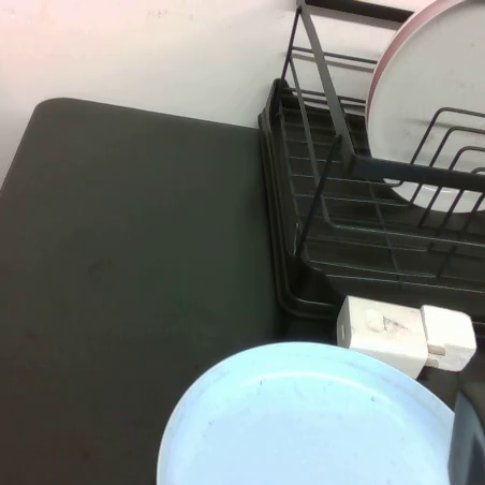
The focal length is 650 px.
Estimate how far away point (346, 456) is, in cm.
38.2
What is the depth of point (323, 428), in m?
0.39
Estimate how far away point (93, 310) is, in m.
0.44
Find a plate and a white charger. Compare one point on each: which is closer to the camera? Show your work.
Plate: pixel (290, 428), depth ≈ 38.9 cm
White charger: pixel (411, 338), depth ≈ 43.4 cm
Comparison: 38.9 < 43.4
Closer to the camera: plate
